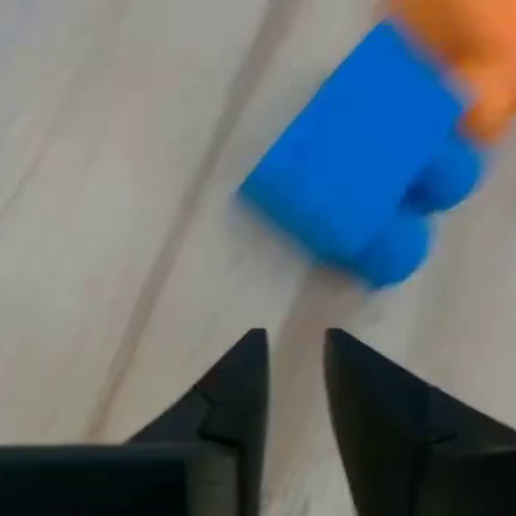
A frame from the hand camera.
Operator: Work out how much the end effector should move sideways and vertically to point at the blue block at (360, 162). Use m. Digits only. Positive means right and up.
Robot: 0.023, 0.037
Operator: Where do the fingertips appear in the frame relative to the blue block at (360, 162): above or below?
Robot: below
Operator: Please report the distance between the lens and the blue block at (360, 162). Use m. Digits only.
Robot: 0.137
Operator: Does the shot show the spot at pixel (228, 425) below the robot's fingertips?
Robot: yes
